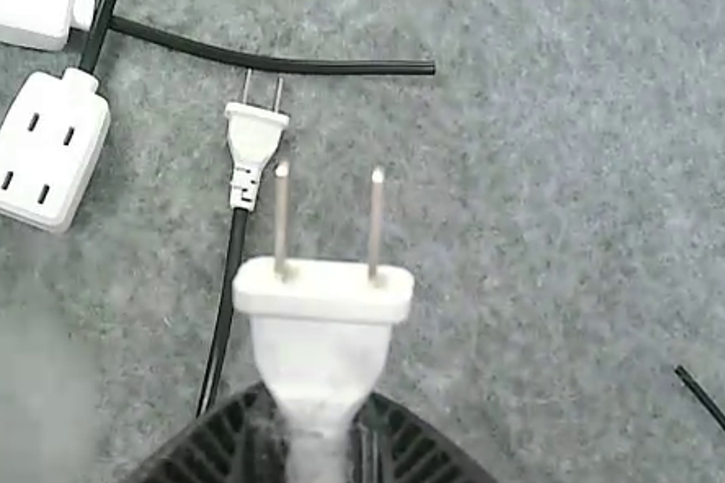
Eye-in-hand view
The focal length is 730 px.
Question: Quick one: depth of the outlet socket at pixel [40, 150]? Round it.
Answer: 25 cm or so.

Question: Give an estimate of the distance between the outlet socket at pixel [40, 150] and the white two-prong plug at pixel [319, 314]. Round it.
Answer: About 18 cm, straight-line.

Question: Guess how far the white two-prong plug at pixel [319, 314] is from the lens. Round it.
Answer: That's 11 cm.

Question: What would a ruler say the outlet socket at pixel [40, 150] is, lengthwise? Round it.
Answer: around 6 cm

